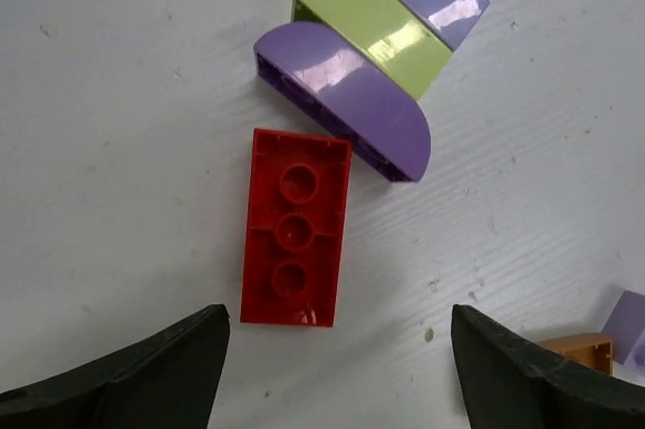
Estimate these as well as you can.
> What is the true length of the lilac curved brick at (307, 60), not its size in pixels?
2.4 inches
